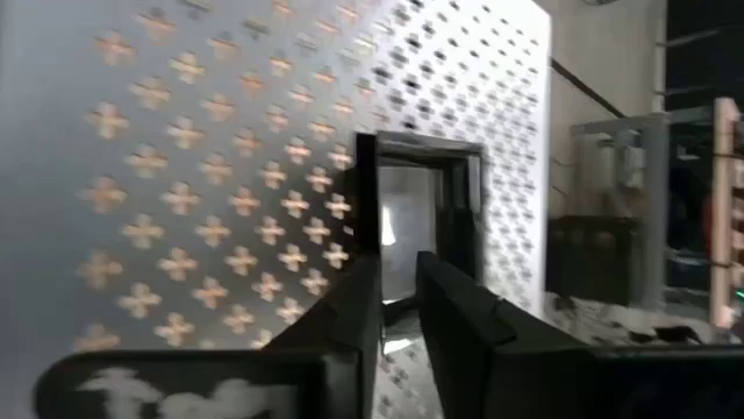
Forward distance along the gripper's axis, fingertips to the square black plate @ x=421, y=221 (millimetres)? Roughly 37 millimetres ahead of the tips.
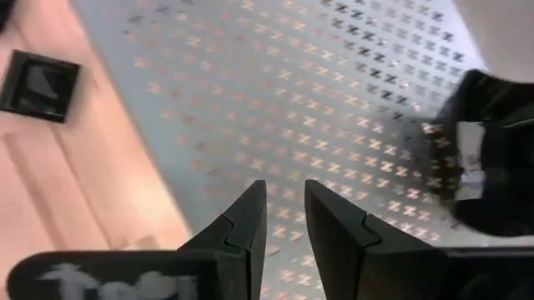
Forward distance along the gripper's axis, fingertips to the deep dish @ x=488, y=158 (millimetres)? Roughly 40 millimetres ahead of the tips.
